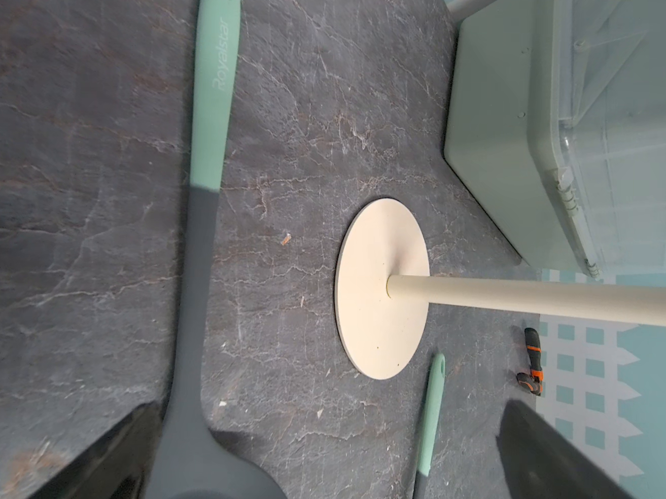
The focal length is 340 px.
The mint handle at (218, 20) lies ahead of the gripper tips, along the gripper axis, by 13.2 centimetres.
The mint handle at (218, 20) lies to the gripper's left.
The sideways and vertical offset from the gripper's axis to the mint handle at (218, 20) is 5.5 centimetres left and 10.0 centimetres up.
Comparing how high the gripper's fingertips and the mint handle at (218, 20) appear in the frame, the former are lower.
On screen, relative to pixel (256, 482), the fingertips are higher.
